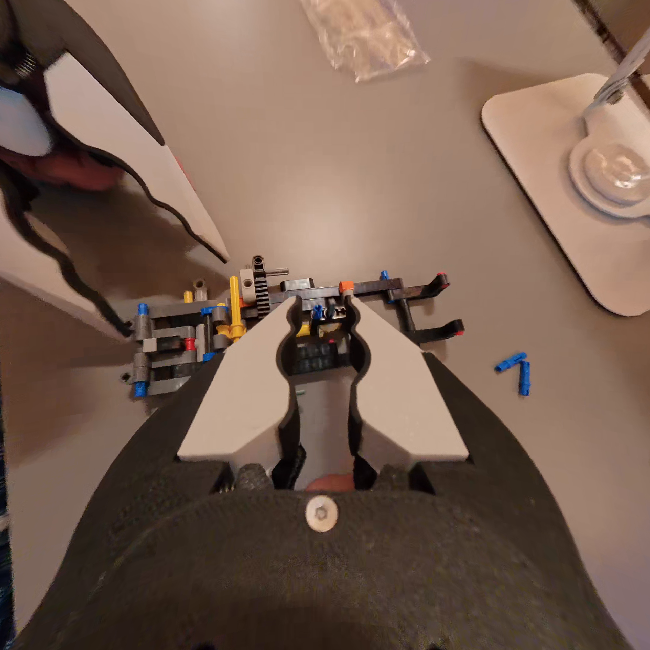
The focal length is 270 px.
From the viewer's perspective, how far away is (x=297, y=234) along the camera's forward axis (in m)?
0.206

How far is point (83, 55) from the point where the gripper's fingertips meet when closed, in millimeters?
146

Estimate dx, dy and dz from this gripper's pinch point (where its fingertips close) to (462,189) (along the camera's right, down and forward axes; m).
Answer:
(0.115, -0.100, 0.078)

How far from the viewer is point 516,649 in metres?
0.036

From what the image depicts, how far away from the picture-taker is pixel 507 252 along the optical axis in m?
0.219

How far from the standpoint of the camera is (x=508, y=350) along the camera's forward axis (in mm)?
199

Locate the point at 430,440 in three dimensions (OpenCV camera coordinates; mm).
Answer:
(26, 28, 66)

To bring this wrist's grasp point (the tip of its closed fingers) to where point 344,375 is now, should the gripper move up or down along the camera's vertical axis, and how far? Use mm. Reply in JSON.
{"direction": "down", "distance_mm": 49}

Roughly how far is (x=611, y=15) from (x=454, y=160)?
30.8 cm

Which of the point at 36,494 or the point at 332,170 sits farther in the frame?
the point at 332,170

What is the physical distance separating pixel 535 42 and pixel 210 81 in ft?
1.093

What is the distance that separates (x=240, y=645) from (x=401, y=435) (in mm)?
46

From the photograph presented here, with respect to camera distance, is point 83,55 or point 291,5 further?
point 291,5

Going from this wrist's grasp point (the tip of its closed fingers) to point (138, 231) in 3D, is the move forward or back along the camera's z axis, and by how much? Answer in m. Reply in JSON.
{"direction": "forward", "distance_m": 0.041}

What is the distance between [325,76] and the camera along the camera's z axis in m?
0.245

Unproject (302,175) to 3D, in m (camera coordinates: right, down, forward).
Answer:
(-0.018, -0.120, 0.218)

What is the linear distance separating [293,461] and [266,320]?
0.102 metres

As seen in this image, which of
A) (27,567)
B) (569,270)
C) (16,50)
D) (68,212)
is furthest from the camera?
(569,270)

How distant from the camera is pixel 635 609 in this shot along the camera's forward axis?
0.164m

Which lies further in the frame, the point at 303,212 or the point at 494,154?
the point at 494,154

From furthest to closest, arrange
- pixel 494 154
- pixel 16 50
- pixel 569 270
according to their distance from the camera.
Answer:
pixel 494 154, pixel 569 270, pixel 16 50

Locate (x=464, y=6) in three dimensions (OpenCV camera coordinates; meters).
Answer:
(0.147, -0.335, 0.287)

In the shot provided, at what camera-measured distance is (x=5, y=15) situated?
9.9 centimetres

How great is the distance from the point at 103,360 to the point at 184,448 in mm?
151

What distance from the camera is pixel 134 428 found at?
0.536 ft

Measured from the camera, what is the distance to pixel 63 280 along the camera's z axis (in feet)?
0.429

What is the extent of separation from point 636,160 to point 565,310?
0.540 ft
